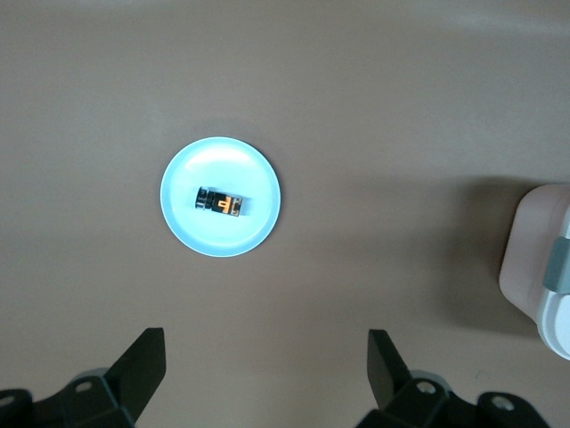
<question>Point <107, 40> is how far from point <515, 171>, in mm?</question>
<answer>Approx. 655 millimetres</answer>
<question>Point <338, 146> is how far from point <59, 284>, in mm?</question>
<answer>Approx. 520 millimetres</answer>
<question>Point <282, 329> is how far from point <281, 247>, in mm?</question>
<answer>Approx. 142 millimetres</answer>
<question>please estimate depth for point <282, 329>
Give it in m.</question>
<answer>Approx. 0.583 metres</answer>
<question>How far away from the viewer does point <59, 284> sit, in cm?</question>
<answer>Approx. 58.1 centimetres</answer>
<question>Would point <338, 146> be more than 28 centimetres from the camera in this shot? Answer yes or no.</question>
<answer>Yes</answer>
